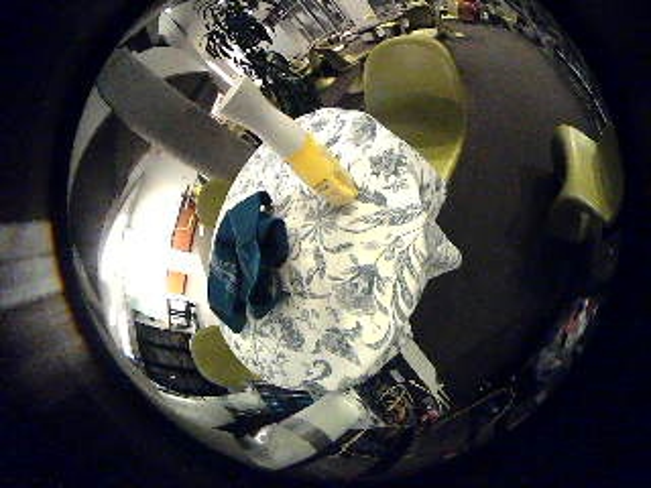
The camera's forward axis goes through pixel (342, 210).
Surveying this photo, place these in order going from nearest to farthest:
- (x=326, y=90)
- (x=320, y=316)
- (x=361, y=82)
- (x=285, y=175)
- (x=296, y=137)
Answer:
(x=296, y=137), (x=320, y=316), (x=285, y=175), (x=361, y=82), (x=326, y=90)

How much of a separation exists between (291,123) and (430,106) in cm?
57.0

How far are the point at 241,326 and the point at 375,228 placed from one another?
0.468 metres

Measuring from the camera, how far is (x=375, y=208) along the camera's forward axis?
0.261 meters

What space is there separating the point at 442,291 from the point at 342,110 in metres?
1.061

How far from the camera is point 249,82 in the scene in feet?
0.363

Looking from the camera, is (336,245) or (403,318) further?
(336,245)

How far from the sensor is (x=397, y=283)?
7.79 inches

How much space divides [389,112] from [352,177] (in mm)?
488

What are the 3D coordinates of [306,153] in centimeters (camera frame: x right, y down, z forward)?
(-5.2, -6.4, 18.8)

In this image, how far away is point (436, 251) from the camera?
0.245m

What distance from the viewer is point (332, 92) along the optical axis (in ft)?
7.254

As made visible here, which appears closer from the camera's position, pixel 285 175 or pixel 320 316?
pixel 320 316

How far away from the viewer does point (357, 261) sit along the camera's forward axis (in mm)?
241

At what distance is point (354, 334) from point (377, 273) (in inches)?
4.23

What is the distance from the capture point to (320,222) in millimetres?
309

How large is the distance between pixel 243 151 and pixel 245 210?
5.412ft

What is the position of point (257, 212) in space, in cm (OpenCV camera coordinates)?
(-19.3, 1.9, 30.1)

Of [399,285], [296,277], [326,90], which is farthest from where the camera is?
[326,90]

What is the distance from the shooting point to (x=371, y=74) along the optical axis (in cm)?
49.8

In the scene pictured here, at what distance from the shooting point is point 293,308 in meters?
0.261

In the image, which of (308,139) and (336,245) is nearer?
(308,139)

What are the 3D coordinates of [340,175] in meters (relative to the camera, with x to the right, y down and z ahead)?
(-0.009, -0.044, 0.239)
